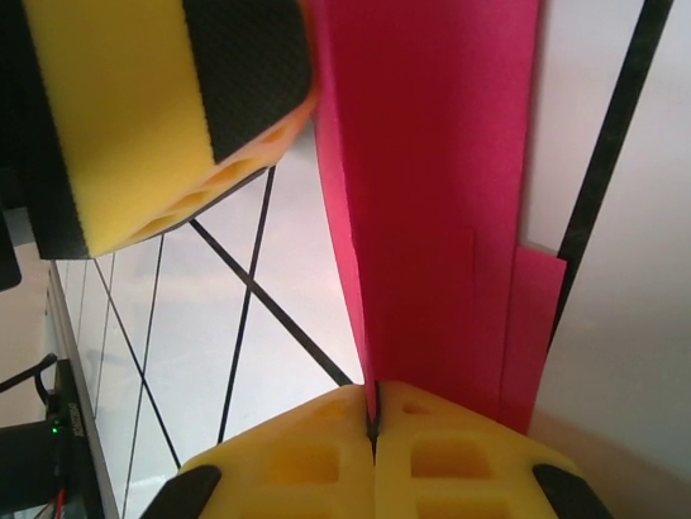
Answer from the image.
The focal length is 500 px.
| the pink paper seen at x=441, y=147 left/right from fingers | 0.012 meters to the right |
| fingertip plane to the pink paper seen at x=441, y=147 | 0.021 meters |
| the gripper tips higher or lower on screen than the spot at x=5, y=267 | lower |
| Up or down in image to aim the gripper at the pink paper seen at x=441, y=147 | up |
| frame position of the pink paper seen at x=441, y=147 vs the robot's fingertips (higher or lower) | higher |
